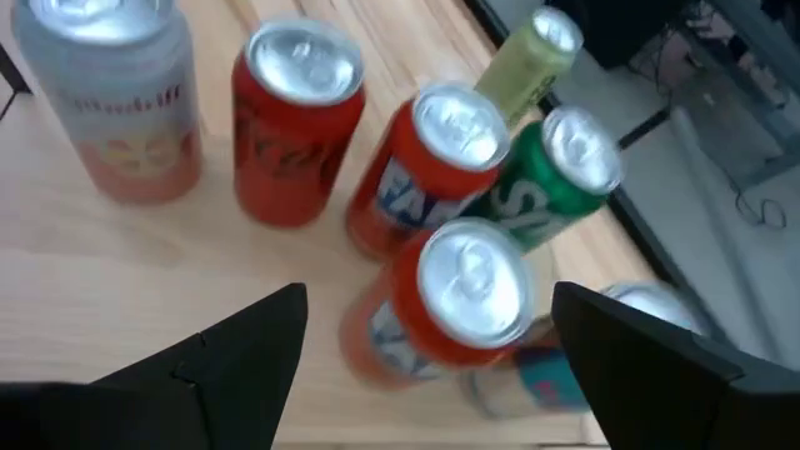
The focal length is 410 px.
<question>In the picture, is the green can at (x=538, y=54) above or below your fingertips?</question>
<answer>The green can at (x=538, y=54) appears above the fingertips in the picture.</answer>
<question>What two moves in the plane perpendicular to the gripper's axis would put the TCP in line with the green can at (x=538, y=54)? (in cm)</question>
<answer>Shift 11.7 centimeters right and 7.5 centimeters up.</answer>
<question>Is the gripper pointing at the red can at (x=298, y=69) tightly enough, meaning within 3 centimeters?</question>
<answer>no</answer>
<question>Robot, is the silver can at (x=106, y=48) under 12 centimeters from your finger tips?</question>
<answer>no</answer>
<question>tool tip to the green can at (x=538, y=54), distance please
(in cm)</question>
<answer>33.5 centimeters in a straight line.</answer>
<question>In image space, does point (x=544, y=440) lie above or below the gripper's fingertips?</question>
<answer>In the picture, point (x=544, y=440) is below the gripper's fingertips.</answer>
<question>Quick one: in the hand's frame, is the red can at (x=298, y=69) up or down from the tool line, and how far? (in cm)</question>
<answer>You'd move 5.9 centimeters up.</answer>
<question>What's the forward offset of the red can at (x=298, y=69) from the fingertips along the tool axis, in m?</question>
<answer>0.101 meters or so.</answer>
